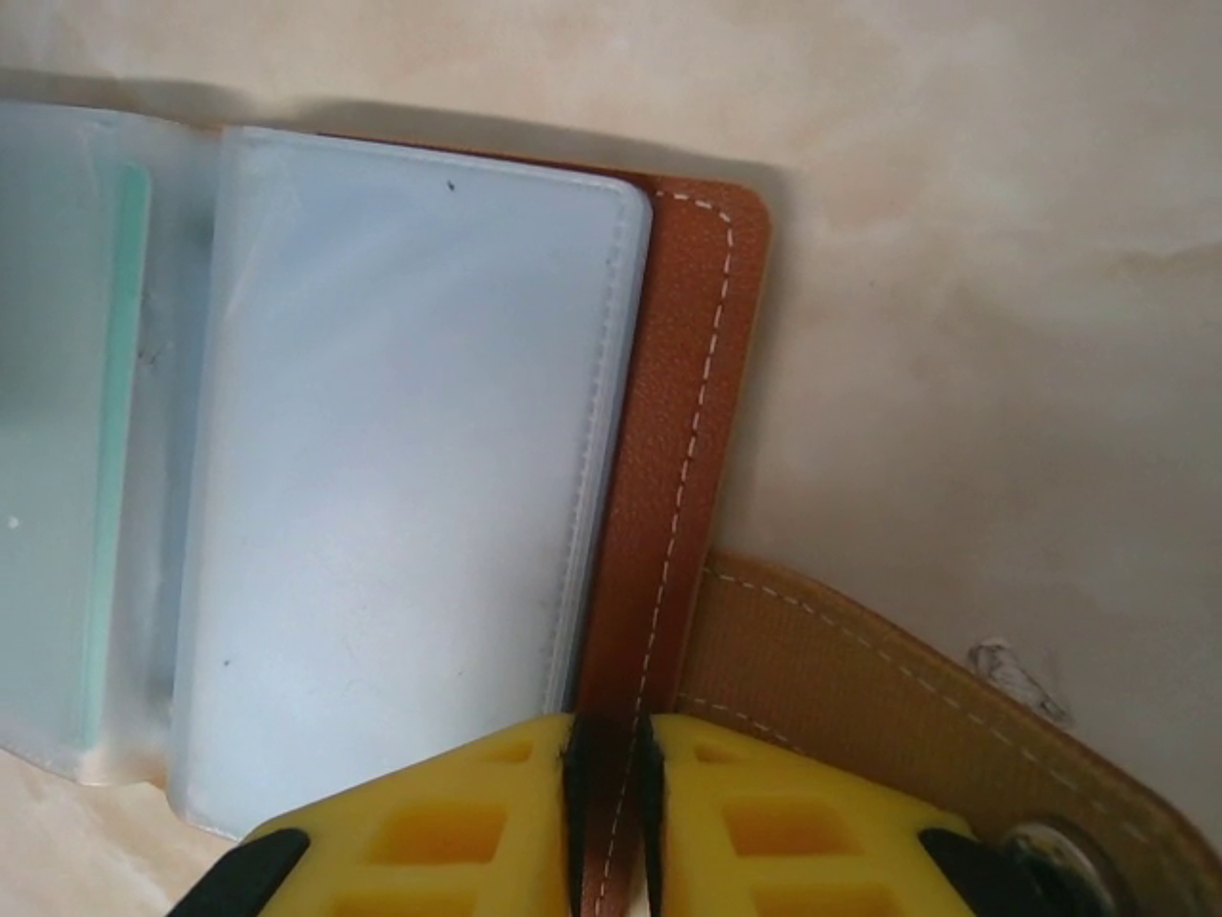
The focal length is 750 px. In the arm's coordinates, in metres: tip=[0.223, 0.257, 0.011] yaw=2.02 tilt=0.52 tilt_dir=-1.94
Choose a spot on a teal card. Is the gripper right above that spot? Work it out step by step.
Teal card: pixel (113, 480)
Spot straight below the gripper: (616, 750)
Error right in the image ≈ -0.070 m
Error up in the image ≈ 0.033 m
Image right, in the arm's axes = (cos(yaw), sin(yaw)) = (cos(2.02), sin(2.02)) = (-0.434, 0.901)
Image up, in the arm's axes = (-sin(yaw), cos(yaw)) = (-0.901, -0.434)
Move = error right × image right + error up × image up = -0.070 × (-0.434, 0.901) + 0.033 × (-0.901, -0.434) = (0.001, -0.077) m
Target = tip + move = (0.223, 0.257) + (0.001, -0.077) = (0.224, 0.180) m
Distance to move = √(0.001² + (-0.077)²) = 0.077 m
Lined up (within 0.02 m)? 0.077 ≥ 0.02, so no
